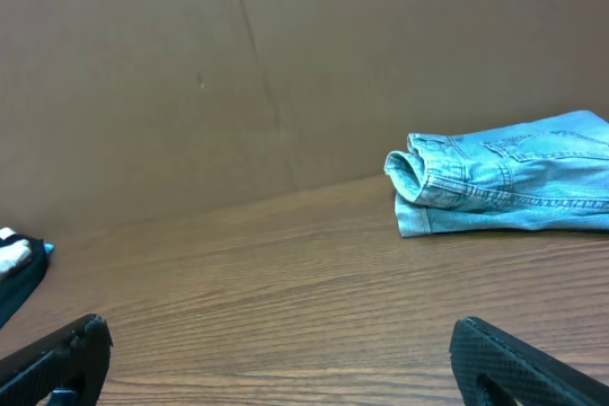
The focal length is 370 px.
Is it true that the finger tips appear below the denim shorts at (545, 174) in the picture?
Yes.
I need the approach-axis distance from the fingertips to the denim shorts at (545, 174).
29.1 cm from the fingertips.
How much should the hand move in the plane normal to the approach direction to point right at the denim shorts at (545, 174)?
Shift 27.9 cm right and 6.2 cm down.
